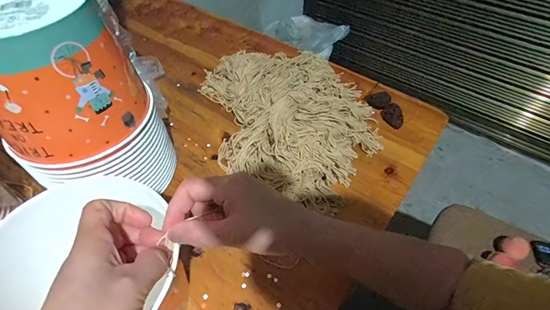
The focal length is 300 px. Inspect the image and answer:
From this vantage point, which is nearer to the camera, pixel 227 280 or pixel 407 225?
pixel 227 280

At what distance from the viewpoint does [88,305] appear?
16.9 centimetres

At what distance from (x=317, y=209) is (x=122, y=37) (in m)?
0.451

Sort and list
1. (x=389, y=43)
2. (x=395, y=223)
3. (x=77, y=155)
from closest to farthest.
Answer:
(x=77, y=155)
(x=395, y=223)
(x=389, y=43)

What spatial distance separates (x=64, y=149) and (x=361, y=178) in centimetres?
37.9

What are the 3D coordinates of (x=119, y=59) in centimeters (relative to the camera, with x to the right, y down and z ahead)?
(-16.2, -9.9, 31.0)

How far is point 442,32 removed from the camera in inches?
47.49

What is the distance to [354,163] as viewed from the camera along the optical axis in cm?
46.4

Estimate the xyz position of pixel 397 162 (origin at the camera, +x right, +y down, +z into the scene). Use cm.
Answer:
(19.4, 1.2, 47.3)

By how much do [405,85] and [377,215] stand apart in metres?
1.385

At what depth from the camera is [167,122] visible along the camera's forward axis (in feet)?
1.705

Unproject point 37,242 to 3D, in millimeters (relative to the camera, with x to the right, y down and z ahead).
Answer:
(-221, 81, 281)

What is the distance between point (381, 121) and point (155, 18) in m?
0.609

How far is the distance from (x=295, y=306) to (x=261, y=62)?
0.400 meters

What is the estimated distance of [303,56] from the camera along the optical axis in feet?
1.898

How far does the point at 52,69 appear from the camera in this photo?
0.836 feet

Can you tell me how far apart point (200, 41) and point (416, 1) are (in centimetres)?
86.0

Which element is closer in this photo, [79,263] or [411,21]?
[79,263]

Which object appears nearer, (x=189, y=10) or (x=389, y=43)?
(x=189, y=10)

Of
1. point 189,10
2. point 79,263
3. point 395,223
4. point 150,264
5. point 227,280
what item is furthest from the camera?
point 395,223

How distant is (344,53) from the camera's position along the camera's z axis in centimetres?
158.6

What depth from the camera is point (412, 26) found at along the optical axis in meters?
1.237

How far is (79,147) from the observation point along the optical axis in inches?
12.16
